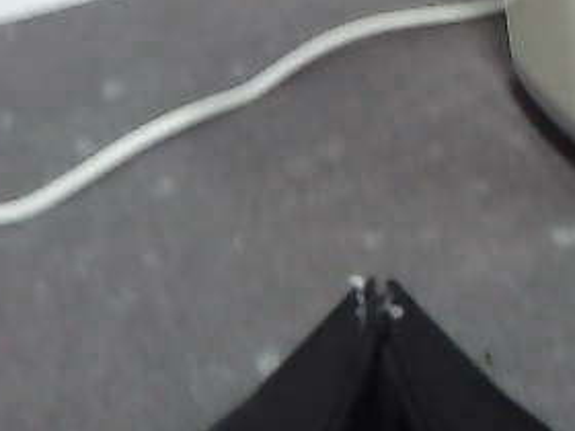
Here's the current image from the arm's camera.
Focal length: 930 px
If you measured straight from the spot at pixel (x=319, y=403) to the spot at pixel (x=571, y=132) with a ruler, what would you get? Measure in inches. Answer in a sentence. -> Taking depth into account, the spot at pixel (x=319, y=403) and the spot at pixel (x=571, y=132) are 12.5 inches apart.
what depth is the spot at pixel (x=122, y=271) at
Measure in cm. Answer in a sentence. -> Along the camera's viewing axis, the spot at pixel (x=122, y=271) is 42.5 centimetres out.
